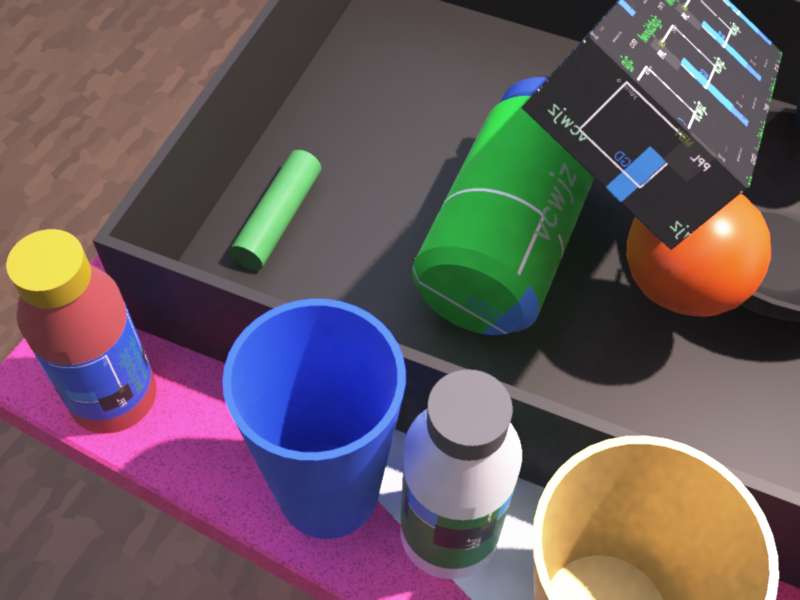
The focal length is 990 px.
Which would the camera see as farther away: the cylinder at [275, 210] or the box at [664, 108]?
The cylinder.
Estimate depth: the jar at [502, 223].
18.4 inches.
How far does the point at [23, 358] sit from the jar at [502, 223]?
9.9 inches.
What's the distance to the bottle at [459, 475] from the camera position?
14.2 inches.
